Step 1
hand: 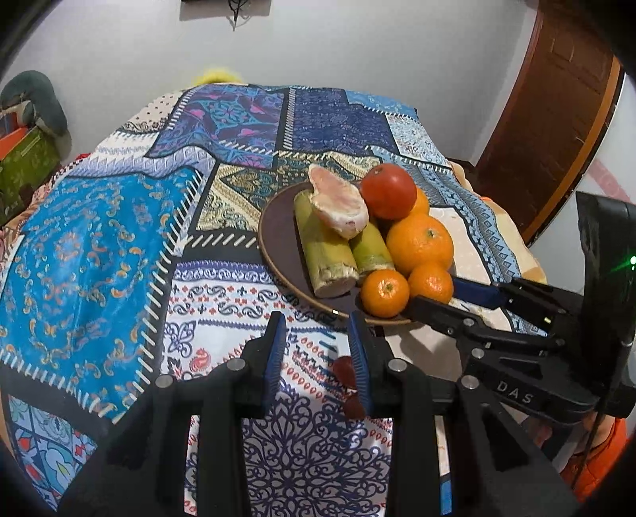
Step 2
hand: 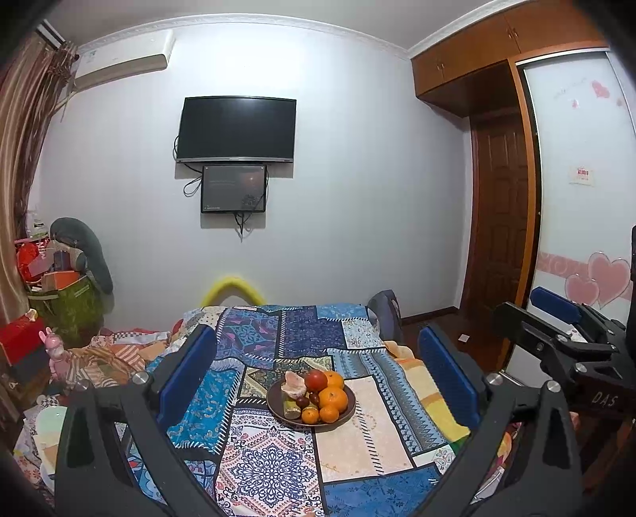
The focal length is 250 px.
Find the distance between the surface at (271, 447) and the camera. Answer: 13.3 inches
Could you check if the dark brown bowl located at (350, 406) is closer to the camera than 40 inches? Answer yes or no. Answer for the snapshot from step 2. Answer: Yes
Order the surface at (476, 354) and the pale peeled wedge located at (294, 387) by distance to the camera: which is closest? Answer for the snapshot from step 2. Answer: The pale peeled wedge located at (294, 387)
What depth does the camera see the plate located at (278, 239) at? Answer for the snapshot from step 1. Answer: 7.9 inches
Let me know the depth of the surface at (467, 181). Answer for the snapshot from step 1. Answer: 19.1 inches
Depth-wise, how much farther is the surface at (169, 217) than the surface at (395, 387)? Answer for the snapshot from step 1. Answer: 4.9 inches
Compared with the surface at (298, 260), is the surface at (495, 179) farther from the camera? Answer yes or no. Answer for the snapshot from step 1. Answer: Yes
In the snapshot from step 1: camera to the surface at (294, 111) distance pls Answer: 16.2 inches
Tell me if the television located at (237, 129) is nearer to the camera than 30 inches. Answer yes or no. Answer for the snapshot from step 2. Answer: No
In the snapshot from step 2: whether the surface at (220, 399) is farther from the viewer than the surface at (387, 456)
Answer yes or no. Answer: Yes
